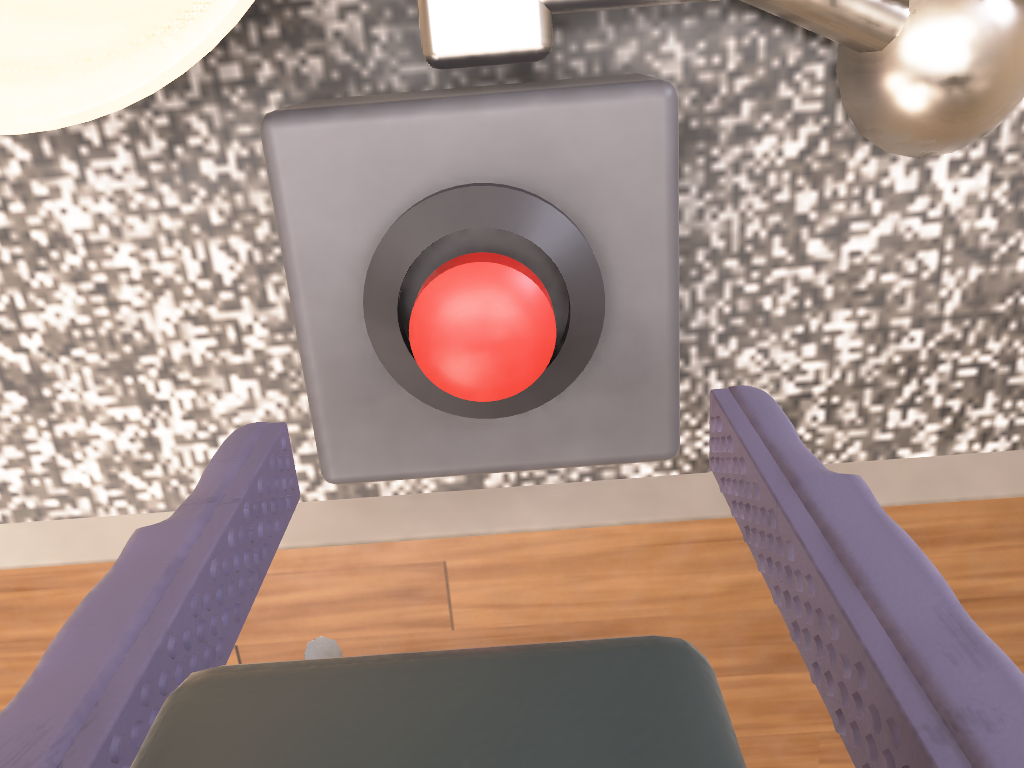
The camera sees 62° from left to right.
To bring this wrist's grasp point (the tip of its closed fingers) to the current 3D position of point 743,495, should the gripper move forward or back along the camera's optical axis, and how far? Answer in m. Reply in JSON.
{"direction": "back", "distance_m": 0.026}

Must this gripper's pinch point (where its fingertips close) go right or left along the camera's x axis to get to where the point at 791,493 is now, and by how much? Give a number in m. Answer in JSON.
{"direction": "right", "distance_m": 0.043}

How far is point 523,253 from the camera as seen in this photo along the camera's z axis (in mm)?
188

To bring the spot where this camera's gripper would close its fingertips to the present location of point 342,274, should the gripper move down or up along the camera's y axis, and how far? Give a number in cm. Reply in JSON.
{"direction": "up", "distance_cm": 3.6}

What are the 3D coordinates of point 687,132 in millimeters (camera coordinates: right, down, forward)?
(45, -65, 223)

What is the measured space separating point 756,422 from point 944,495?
15.0 centimetres

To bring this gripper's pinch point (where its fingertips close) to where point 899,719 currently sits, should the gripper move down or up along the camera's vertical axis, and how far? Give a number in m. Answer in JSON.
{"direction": "down", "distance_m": 0.022}

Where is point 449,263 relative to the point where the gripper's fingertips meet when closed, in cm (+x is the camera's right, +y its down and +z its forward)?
(-1.0, -3.6, 0.7)

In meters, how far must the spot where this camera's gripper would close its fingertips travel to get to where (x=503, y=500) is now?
0.097

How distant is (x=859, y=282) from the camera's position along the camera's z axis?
238 mm

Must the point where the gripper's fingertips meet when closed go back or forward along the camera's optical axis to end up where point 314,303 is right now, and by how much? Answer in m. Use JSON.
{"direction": "forward", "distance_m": 0.027}

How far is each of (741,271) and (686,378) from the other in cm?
3.4

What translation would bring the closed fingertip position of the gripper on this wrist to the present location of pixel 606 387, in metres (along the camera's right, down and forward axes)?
(0.025, -0.011, 0.035)

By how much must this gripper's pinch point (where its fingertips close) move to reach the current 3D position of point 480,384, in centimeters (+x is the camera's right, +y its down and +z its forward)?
(-0.4, -1.2, 0.7)

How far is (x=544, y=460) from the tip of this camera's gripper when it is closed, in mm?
44

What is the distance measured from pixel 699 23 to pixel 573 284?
8.0cm

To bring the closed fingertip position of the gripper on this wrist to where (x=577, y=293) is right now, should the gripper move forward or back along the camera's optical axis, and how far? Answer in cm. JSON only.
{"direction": "forward", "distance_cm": 2.0}

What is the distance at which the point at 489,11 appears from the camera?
19.0 cm

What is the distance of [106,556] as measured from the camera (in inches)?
10.57

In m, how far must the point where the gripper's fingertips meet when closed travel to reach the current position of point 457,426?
0.040
